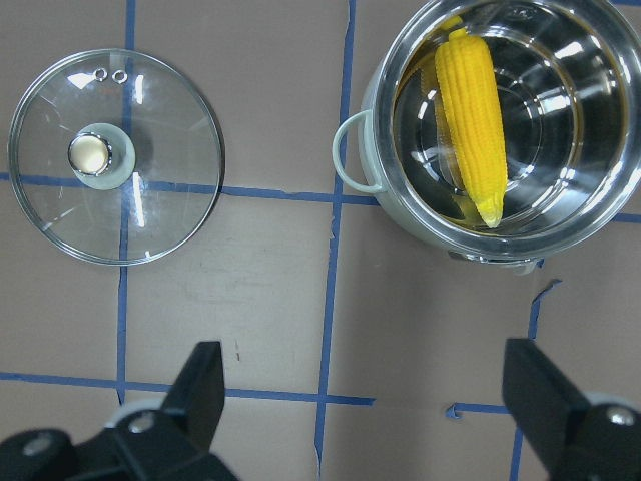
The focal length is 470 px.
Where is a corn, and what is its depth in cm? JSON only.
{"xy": [464, 60], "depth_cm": 42.7}
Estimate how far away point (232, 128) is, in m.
0.518
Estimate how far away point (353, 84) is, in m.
0.513
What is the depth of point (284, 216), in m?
0.528
